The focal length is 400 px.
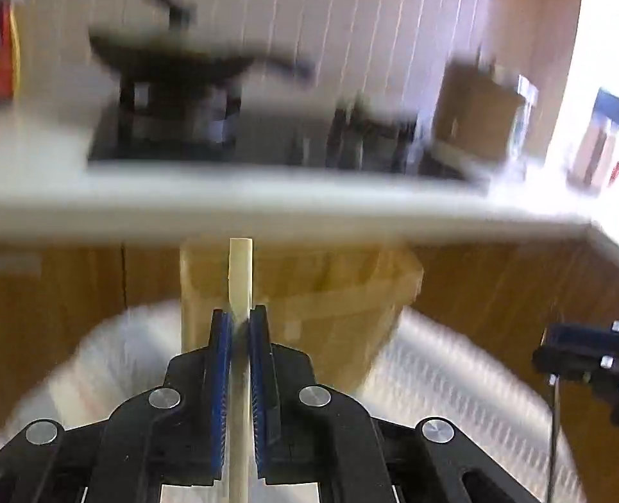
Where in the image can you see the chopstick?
(240, 448)

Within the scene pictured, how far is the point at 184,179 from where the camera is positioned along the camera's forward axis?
468 millimetres

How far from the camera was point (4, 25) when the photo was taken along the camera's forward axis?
1.634ft

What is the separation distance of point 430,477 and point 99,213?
1.370 feet

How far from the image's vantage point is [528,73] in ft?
4.219

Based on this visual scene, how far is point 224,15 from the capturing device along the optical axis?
2.690 feet

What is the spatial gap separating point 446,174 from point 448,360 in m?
0.432

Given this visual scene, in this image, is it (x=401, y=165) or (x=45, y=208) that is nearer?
(x=45, y=208)

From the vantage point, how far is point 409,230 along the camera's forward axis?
0.580 metres

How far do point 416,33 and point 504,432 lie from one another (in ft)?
3.548

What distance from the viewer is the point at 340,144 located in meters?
0.757

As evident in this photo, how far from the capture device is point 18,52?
2.069 feet

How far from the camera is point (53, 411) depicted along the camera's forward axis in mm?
277

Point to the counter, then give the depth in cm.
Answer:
(178, 191), 44.2 cm

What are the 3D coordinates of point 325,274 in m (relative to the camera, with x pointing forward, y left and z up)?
(0.358, -0.015, -0.021)

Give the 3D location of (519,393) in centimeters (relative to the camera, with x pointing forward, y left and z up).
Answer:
(42.9, -27.3, -18.0)

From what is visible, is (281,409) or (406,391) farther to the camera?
(406,391)

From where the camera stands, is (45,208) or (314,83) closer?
(45,208)

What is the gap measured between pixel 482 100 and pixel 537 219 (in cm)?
34.2
